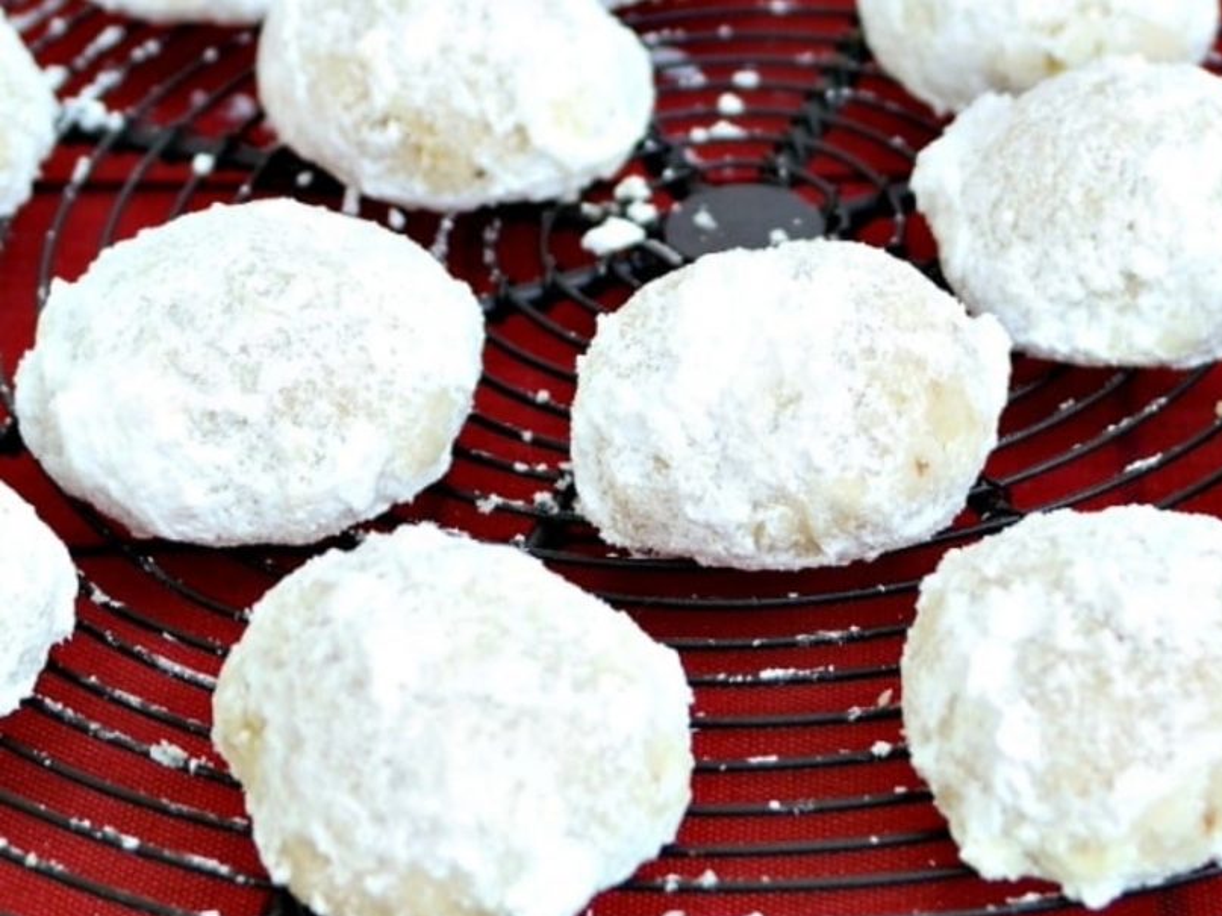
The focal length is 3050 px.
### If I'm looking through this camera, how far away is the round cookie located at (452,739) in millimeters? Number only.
244

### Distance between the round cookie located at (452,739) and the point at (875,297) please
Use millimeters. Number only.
64

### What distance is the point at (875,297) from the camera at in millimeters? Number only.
282

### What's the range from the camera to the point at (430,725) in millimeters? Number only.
244

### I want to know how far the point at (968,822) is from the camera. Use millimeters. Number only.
253

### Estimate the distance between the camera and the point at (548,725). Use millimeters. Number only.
247

